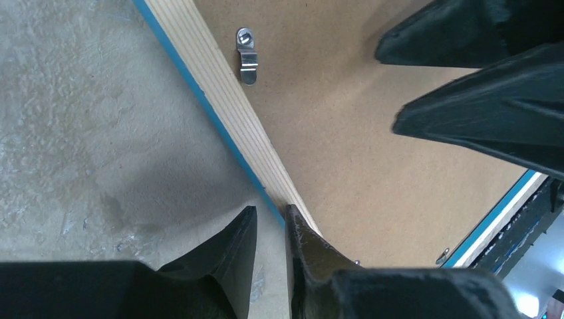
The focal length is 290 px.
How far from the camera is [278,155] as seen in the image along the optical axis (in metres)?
0.150

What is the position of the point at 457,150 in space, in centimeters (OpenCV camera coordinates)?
(14.7, -1.0, 24.3)

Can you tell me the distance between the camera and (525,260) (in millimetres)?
489

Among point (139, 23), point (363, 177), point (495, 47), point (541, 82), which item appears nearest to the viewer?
point (541, 82)

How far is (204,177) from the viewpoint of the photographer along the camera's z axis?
0.141 m

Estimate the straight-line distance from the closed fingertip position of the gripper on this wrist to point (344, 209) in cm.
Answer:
6.4

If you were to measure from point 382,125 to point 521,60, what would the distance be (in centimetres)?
9.7

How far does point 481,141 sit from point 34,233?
178 mm

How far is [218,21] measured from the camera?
0.113 metres

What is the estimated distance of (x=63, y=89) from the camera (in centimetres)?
10.2

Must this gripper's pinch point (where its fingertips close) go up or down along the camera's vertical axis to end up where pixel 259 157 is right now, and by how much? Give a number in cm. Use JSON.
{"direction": "up", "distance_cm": 2.7}

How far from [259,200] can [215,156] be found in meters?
0.038

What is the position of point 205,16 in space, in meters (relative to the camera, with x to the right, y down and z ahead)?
(-0.031, -0.057, 0.110)

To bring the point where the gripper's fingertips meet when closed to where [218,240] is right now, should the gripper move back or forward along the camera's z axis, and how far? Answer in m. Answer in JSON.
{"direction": "back", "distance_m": 0.053}

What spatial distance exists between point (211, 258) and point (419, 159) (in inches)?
7.34

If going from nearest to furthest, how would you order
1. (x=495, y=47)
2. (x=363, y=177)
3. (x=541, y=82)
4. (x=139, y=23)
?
(x=541, y=82) < (x=139, y=23) < (x=495, y=47) < (x=363, y=177)

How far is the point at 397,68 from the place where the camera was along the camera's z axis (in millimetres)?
173

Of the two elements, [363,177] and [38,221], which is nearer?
[38,221]

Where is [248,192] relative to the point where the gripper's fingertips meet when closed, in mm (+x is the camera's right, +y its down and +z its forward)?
(-13, -8, 9)

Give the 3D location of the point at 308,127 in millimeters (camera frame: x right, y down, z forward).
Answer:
(12, -19, 154)

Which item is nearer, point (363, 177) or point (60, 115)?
point (60, 115)

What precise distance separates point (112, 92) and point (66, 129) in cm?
2.1

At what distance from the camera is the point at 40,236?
11.3 centimetres

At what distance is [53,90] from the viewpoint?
0.100 metres

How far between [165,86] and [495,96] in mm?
121

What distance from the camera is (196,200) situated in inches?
5.60

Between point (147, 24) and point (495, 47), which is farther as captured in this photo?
point (495, 47)
